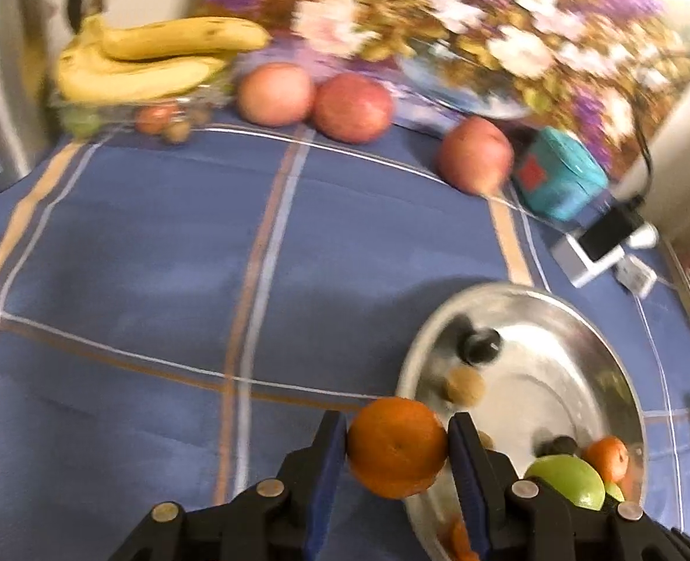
Hey, which is nearer the camera, the surface at 675,215 or the surface at 501,208? Return JSON.
Answer:
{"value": "surface at 501,208"}
Which is nearest the camera out of the surface at 221,284 and the surface at 189,409? Return JSON.
Answer:
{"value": "surface at 189,409"}
The surface at 279,354 vs the surface at 277,550, which is nearer the lens? Return JSON.
Answer:
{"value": "surface at 277,550"}
distance from camera to the surface at 201,445? Measure in metres. Return JSON.
Answer:
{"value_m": 0.165}
